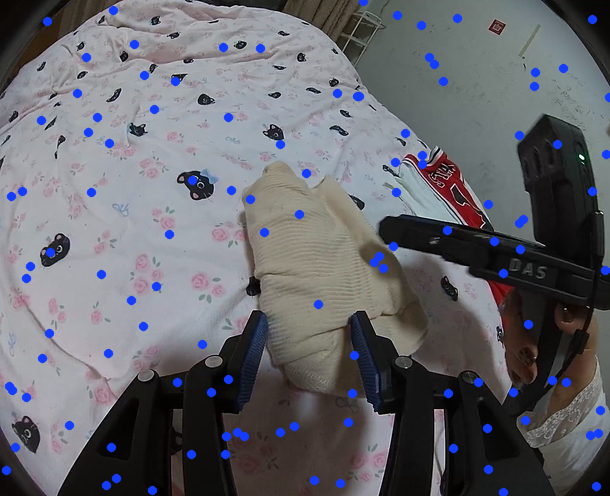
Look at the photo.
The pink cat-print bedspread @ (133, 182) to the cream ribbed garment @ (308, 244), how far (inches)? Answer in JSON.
{"estimate_in": 6.3}

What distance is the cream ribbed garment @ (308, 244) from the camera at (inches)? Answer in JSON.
{"estimate_in": 5.3}

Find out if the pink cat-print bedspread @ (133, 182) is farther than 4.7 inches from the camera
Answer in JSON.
{"estimate": true}

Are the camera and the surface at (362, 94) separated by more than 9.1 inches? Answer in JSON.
{"estimate": true}

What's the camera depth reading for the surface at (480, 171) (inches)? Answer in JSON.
{"estimate_in": 36.6}

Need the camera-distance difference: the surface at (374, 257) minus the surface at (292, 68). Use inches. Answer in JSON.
{"estimate_in": -11.0}

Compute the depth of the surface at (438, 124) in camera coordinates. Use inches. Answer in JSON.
{"estimate_in": 41.6}

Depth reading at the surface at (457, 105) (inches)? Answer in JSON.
{"estimate_in": 35.8}

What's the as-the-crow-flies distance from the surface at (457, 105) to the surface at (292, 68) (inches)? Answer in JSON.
{"estimate_in": 43.0}

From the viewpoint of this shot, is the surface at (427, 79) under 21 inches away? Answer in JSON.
{"estimate": false}

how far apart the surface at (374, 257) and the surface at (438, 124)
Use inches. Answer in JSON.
{"estimate_in": 55.5}

